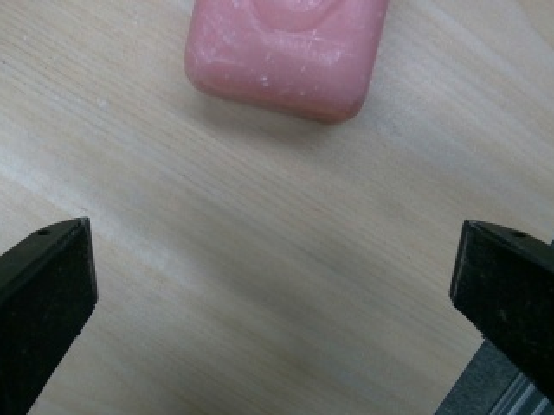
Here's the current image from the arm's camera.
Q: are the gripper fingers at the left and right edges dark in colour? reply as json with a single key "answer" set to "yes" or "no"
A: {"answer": "yes"}
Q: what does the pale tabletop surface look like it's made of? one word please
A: wood
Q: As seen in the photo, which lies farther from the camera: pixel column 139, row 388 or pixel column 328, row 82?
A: Of pixel column 139, row 388 and pixel column 328, row 82, the camera is farther from pixel column 139, row 388.
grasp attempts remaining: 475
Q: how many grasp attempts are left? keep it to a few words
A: 475 grasp attempts left
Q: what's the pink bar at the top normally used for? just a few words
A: washing hands or body
